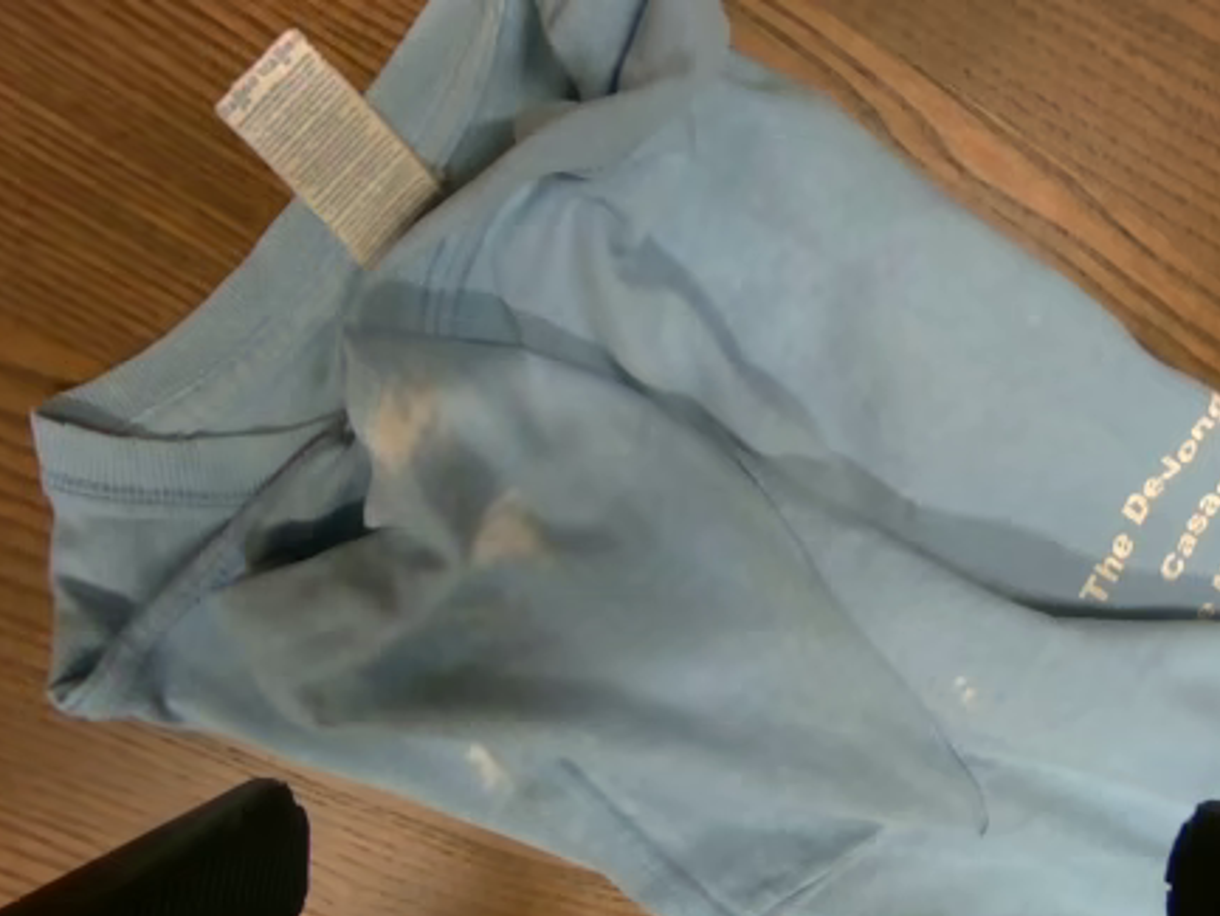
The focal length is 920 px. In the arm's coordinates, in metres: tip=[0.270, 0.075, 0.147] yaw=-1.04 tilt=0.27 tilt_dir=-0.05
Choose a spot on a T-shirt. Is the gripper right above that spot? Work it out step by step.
T-shirt: pixel (674, 522)
Spot straight below the gripper: (655, 501)
Gap right in the picture ≈ 0.005 m
Gap up in the picture ≈ -0.007 m
Picture right, in the arm's axes = (cos(yaw), sin(yaw)) = (cos(-1.04), sin(-1.04)) = (0.506, -0.862)
Picture up, in the arm's axes = (-sin(yaw), cos(yaw)) = (0.862, 0.506)
Move = gap right × picture right + gap up × picture up = 0.005 × (0.506, -0.862) + (-0.007) × (0.862, 0.506) = (-0.004, -0.008) m
Goal = tip + move = (0.270, 0.075) + (-0.004, -0.008) = (0.266, 0.067) m
Length of the move = √((-0.004)² + (-0.008)²) = 0.009 m
Lined up (within 0.02 m)? 0.009 < 0.02, so yes
